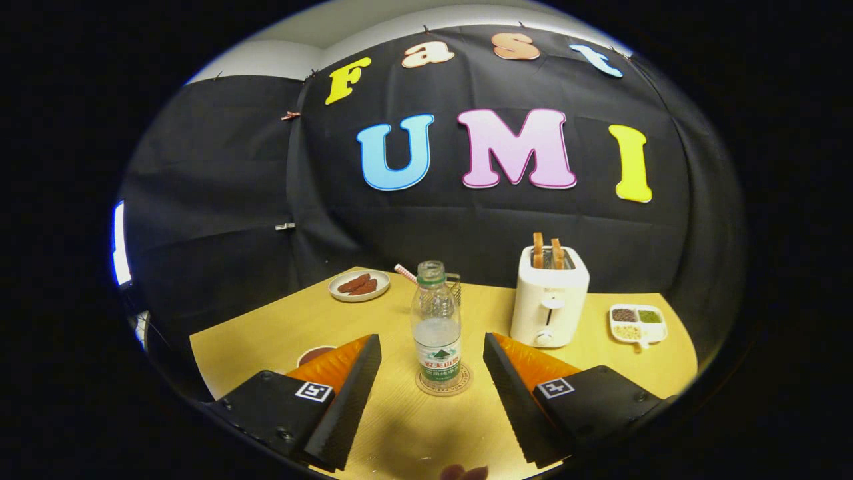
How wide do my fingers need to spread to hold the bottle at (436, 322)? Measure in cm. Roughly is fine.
5 cm
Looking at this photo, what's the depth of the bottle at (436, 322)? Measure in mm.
191 mm
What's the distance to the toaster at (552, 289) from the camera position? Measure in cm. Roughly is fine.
26 cm
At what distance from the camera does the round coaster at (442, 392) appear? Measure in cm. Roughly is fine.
22 cm
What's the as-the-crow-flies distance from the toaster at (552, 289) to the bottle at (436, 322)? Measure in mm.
176 mm
